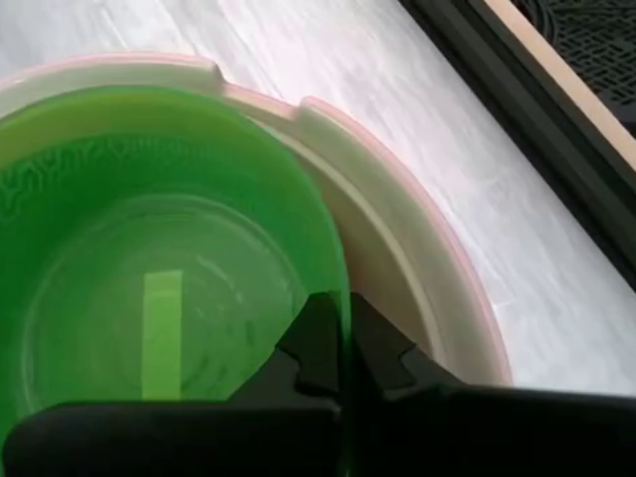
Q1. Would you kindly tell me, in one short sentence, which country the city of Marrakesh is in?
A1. Marrakesh is in Morocco.

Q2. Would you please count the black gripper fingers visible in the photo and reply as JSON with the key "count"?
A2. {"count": 2}

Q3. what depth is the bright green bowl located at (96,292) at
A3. approx. 12.7 cm

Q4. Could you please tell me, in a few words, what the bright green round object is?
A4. A green plastic bowl

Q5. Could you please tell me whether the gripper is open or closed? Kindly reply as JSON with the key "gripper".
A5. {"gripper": "closed"}

